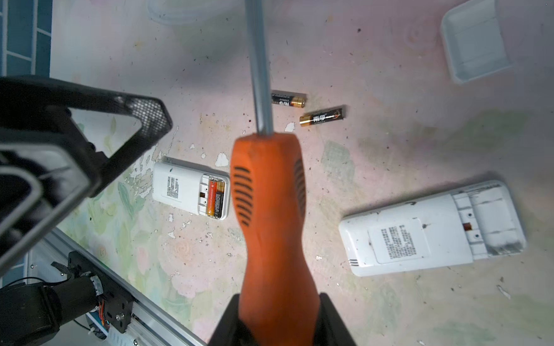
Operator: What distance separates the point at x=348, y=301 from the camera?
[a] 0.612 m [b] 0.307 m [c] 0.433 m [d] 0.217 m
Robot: d
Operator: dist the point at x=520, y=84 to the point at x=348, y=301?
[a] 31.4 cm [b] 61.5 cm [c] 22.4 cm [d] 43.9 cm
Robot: c
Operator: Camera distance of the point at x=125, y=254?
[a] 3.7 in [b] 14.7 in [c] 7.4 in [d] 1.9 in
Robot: b
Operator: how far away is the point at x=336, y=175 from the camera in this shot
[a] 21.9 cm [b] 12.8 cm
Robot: a
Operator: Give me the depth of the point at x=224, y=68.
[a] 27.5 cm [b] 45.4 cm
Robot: a
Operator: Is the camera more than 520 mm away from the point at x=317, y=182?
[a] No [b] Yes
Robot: a
